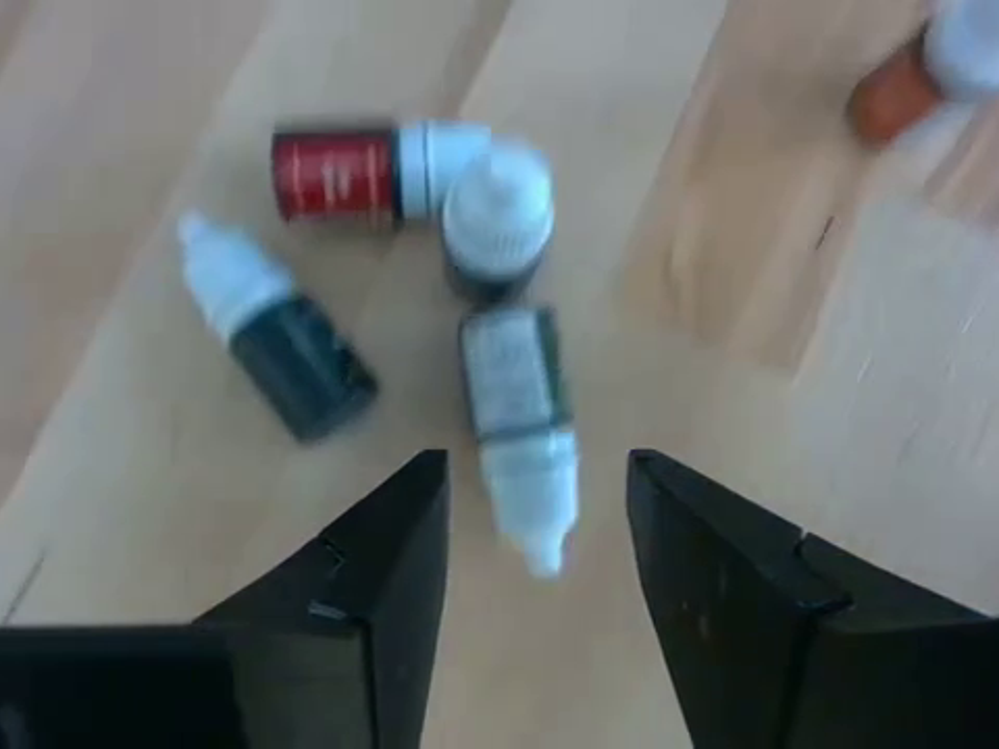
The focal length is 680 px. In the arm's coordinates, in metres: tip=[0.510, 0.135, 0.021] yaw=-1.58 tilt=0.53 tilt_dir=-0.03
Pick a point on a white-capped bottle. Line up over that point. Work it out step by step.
White-capped bottle: at (506, 336)
Where the gripper would land: (548, 489)
Offset right in the picture ≈ -0.007 m
Offset up in the picture ≈ 0.026 m
Picture right, in the arm's axes = (cos(yaw), sin(yaw)) = (cos(-1.58), sin(-1.58)) = (-0.009, -1.000)
Picture up, in the arm's axes = (-sin(yaw), cos(yaw)) = (1.000, -0.009)
Move = offset right × picture right + offset up × picture up = -0.007 × (-0.009, -1.000) + 0.026 × (1.000, -0.009) = (0.026, 0.007) m
Goal = tip + move = (0.510, 0.135) + (0.026, 0.007) = (0.536, 0.142) m
Distance to move = √(0.026² + 0.007²) = 0.027 m
Lined up already (within 0.02 m)? 0.027 ≥ 0.02, so no
